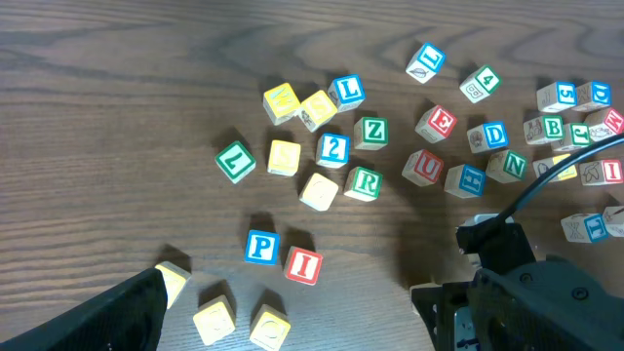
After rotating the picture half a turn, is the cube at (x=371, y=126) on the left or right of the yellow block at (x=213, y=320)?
left
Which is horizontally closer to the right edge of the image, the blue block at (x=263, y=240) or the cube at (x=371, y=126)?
the cube
